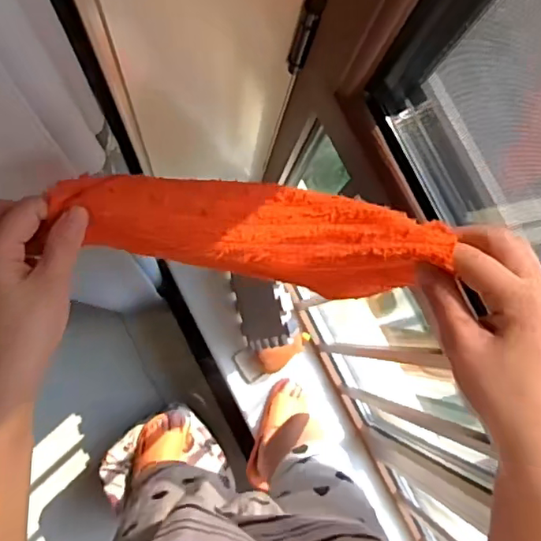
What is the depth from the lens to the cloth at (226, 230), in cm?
36.8
